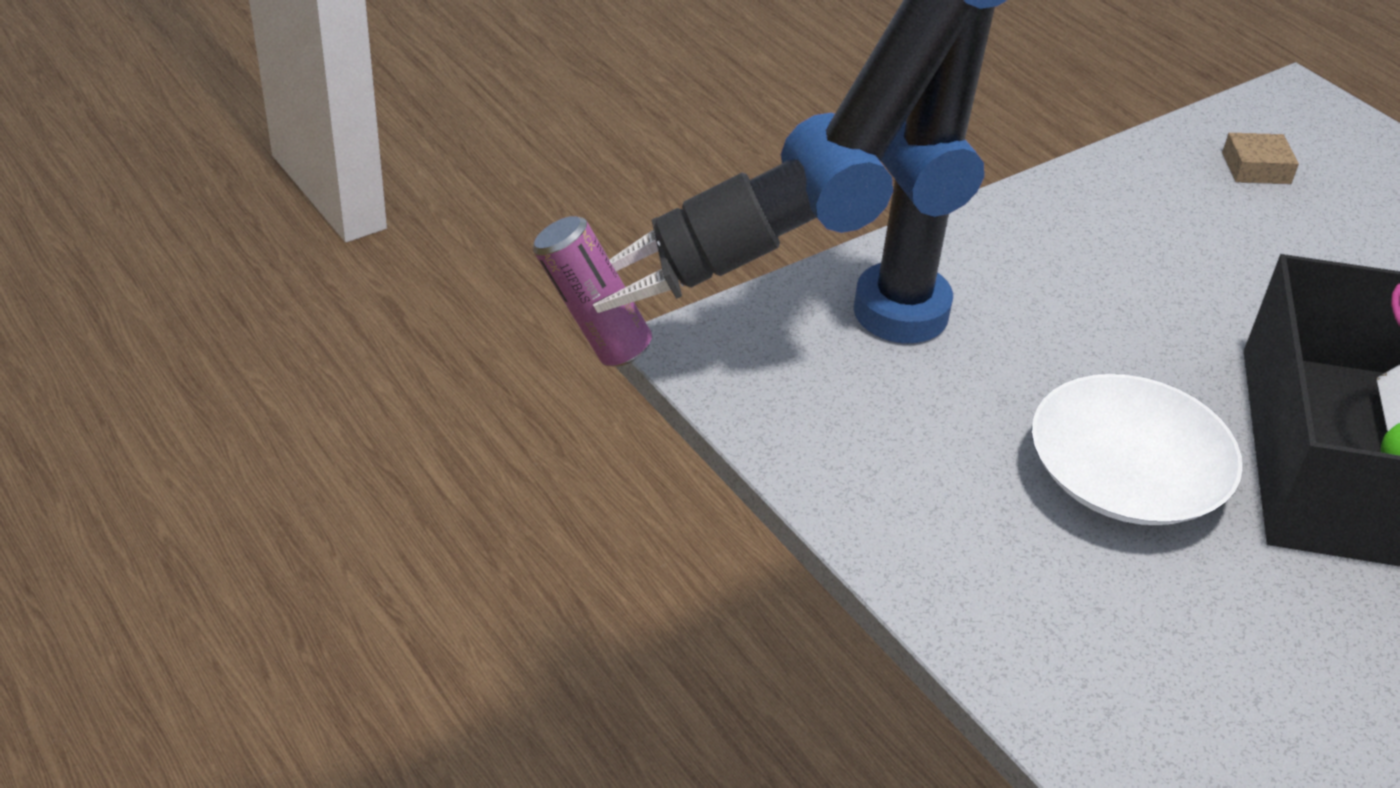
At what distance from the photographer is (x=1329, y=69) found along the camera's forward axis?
12.577 feet

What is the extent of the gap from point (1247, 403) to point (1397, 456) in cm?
22.7

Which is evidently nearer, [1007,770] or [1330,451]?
[1007,770]

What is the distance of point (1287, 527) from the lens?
1362 millimetres

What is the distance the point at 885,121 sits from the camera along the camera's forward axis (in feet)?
4.41

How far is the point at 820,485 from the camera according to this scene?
140.2 centimetres

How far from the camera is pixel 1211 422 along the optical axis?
1436 millimetres

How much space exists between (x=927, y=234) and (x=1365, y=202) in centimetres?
60.1

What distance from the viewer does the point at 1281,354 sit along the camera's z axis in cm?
142.9

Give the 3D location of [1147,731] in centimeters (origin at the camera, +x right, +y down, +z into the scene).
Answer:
(34.2, 25.8, 122.9)

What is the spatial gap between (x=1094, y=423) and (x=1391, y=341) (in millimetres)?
313

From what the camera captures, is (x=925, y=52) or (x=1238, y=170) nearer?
(x=925, y=52)

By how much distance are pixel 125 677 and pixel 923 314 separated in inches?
56.05

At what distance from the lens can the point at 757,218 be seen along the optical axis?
1361mm

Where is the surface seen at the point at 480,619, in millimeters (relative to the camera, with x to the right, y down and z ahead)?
(-337, 346, 2467)

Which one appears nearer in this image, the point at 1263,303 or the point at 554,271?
the point at 554,271

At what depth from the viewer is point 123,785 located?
221.8cm
